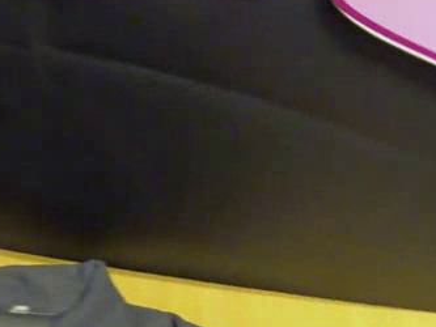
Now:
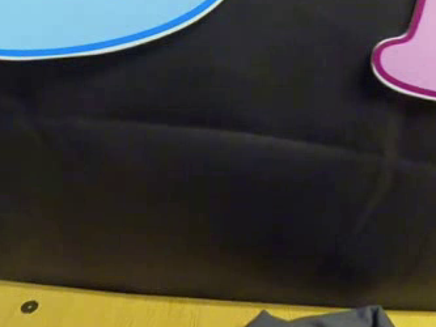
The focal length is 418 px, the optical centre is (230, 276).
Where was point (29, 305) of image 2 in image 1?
out of view
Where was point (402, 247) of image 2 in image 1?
[96, 182]
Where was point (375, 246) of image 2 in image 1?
[58, 178]
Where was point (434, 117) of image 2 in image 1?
out of view
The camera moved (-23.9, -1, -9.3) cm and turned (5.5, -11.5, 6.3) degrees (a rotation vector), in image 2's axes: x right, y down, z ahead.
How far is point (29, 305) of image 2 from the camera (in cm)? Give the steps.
Same point in image 1: out of view, so can't triangulate
Depth ~ 49.9 cm
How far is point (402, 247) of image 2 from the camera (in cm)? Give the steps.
Same point in image 1: (96, 182)
Lens distortion: too large to triangulate
Depth ~ 43.5 cm
